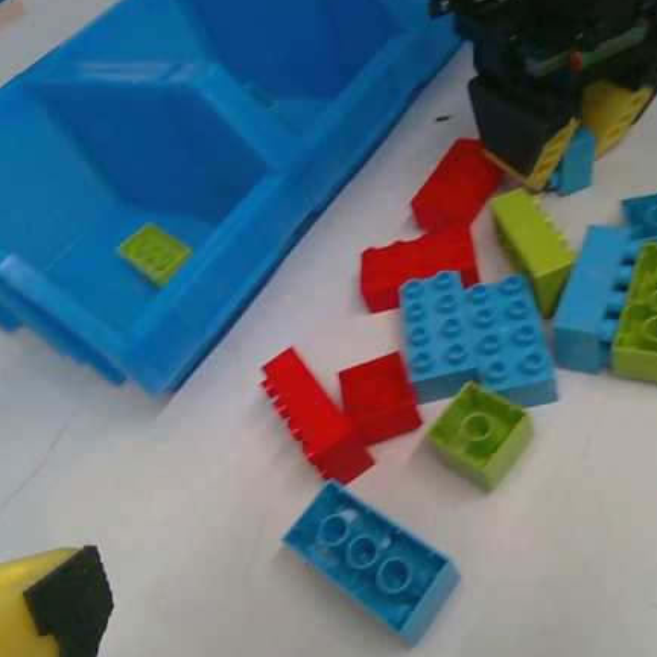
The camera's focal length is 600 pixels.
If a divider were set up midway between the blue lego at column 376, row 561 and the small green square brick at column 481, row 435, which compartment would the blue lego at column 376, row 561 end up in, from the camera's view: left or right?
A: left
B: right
A
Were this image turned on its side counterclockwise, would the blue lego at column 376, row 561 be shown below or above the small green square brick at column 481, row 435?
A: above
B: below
B
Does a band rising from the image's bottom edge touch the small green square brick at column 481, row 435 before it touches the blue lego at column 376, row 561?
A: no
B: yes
A
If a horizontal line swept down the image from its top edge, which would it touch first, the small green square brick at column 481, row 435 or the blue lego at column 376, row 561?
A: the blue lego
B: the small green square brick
B
